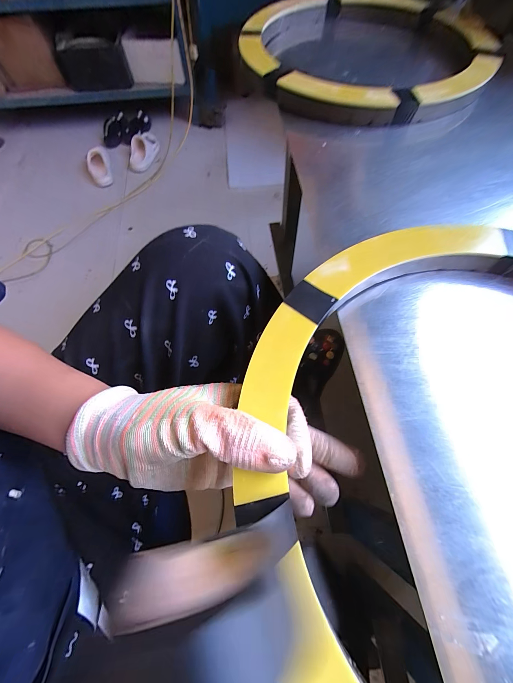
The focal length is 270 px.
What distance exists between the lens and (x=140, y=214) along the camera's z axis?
49.06 inches

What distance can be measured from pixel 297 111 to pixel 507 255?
294 millimetres

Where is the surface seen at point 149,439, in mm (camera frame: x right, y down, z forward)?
(-62, 57, 159)

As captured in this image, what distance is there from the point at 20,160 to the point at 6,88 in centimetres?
30.9

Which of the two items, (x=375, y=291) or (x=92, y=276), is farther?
(x=92, y=276)

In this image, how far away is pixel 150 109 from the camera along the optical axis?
135.5 cm

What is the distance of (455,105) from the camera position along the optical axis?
1.076ft

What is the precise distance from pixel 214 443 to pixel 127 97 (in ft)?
5.992

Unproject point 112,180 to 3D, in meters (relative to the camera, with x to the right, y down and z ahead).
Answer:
(-0.717, -0.799, 1.318)

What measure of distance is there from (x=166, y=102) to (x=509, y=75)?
1492mm

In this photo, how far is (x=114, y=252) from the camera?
1176mm

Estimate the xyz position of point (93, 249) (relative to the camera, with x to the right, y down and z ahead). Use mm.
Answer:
(-712, -400, 1168)

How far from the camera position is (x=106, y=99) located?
51.49 inches

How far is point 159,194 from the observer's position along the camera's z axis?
130.7cm

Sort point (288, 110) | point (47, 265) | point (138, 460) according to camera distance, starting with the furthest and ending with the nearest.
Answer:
1. point (47, 265)
2. point (288, 110)
3. point (138, 460)

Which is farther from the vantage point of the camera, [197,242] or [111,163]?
[111,163]

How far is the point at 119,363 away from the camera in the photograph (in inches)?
9.99

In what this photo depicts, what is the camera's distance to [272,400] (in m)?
0.172

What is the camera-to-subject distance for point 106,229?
120.0 centimetres

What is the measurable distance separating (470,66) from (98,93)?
1.654 metres

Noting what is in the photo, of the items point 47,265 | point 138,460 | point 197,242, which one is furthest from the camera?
point 47,265

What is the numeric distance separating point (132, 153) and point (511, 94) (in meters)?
1.451
